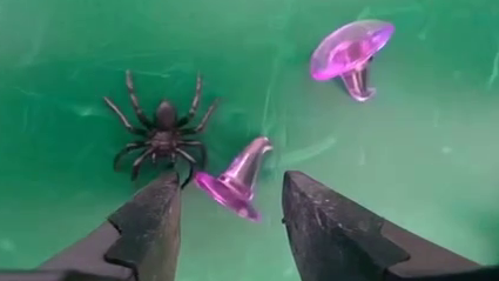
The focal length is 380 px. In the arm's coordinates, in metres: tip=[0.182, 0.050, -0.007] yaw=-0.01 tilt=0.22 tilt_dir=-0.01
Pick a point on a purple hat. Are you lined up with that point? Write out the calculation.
Purple hat: pixel (235, 176)
Where the gripper would land: (244, 194)
Error right in the picture ≈ -0.003 m
Error up in the picture ≈ 0.006 m
Picture right, in the arm's axes = (cos(yaw), sin(yaw)) = (cos(-0.01), sin(-0.01)) = (1.000, -0.010)
Picture up, in the arm's axes = (-sin(yaw), cos(yaw)) = (0.010, 1.000)
Move = error right × picture right + error up × picture up = -0.003 × (1.000, -0.010) + 0.006 × (0.010, 1.000) = (-0.003, 0.006) m
Target = tip + move = (0.182, 0.050) + (-0.003, 0.006) = (0.179, 0.056) m
Distance to move = √((-0.003)² + 0.006²) = 0.007 m
Lined up (within 0.02 m)? 0.007 < 0.02, so yes
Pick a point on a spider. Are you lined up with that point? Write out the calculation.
Spider: pixel (159, 132)
Where the gripper would land: (244, 194)
Error right in the picture ≈ -0.023 m
Error up in the picture ≈ 0.019 m
Picture right, in the arm's axes = (cos(yaw), sin(yaw)) = (cos(-0.01), sin(-0.01)) = (1.000, -0.010)
Picture up, in the arm's axes = (-sin(yaw), cos(yaw)) = (0.010, 1.000)
Move = error right × picture right + error up × picture up = -0.023 × (1.000, -0.010) + 0.019 × (0.010, 1.000) = (-0.023, 0.019) m
Target = tip + move = (0.182, 0.050) + (-0.023, 0.019) = (0.159, 0.069) m
Distance to move = √((-0.023)² + 0.019²) = 0.030 m
Lined up (within 0.02 m)? 0.030 ≥ 0.02, so no
